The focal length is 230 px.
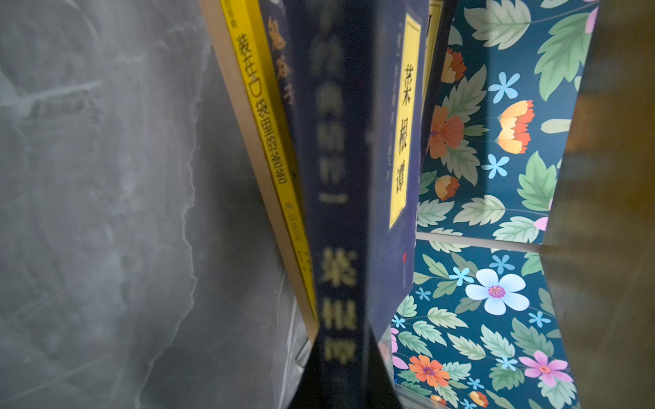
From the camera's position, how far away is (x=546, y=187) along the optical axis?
0.998 feet

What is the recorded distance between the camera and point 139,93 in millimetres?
97

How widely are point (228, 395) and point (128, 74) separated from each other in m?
0.174

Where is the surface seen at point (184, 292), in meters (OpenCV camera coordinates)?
(-0.081, 0.046, 0.118)

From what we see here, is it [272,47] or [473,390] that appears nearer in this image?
[272,47]

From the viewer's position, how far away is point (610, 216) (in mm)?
137

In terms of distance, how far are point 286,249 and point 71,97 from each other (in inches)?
4.11

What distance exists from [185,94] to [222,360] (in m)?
0.144

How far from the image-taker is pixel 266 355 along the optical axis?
0.174m

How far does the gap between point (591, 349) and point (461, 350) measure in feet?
1.255

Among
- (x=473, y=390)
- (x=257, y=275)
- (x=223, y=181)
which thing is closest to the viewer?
(x=223, y=181)

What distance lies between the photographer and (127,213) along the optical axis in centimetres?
9.7

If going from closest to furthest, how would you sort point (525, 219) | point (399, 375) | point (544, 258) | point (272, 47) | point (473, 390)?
point (272, 47)
point (544, 258)
point (525, 219)
point (473, 390)
point (399, 375)

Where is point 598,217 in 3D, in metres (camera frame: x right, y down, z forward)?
(0.167, 0.013, 0.150)

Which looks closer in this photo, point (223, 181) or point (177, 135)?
point (177, 135)

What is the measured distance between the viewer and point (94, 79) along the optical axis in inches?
3.37

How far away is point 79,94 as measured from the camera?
0.271 ft

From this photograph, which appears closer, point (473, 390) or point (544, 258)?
point (544, 258)

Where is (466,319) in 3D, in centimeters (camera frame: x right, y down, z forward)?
(23.2, 21.5, 43.0)

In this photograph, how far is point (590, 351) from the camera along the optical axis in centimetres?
14.5

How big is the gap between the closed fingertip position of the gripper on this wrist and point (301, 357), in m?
0.148

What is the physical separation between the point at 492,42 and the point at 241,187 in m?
0.325

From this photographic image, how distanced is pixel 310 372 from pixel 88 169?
10.5 cm

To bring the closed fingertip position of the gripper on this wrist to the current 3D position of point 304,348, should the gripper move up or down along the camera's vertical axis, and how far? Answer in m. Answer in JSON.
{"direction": "down", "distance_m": 0.081}

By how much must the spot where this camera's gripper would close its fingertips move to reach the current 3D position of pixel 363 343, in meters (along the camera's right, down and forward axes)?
(0.006, -0.021, -0.044)

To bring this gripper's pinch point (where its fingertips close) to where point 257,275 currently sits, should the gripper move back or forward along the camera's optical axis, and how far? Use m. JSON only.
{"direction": "forward", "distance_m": 0.066}

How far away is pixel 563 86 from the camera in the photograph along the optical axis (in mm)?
263
